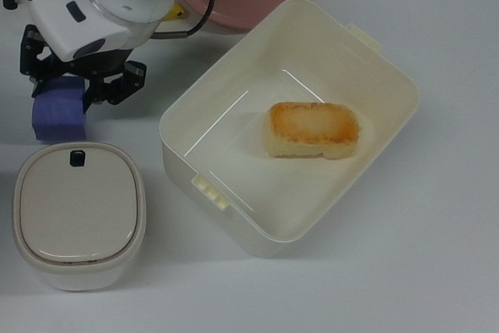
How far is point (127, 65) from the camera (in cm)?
77.6
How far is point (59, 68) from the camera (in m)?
0.765
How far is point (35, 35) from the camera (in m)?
0.751
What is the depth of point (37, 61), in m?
0.795
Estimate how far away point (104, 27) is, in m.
0.644
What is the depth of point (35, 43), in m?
0.754
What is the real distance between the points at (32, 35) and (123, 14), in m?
0.151
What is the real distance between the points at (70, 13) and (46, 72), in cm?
15.2
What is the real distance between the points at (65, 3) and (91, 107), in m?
0.216
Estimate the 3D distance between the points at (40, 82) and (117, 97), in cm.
8.7
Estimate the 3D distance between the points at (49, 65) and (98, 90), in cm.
5.9
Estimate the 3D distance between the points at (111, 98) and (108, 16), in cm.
18.0
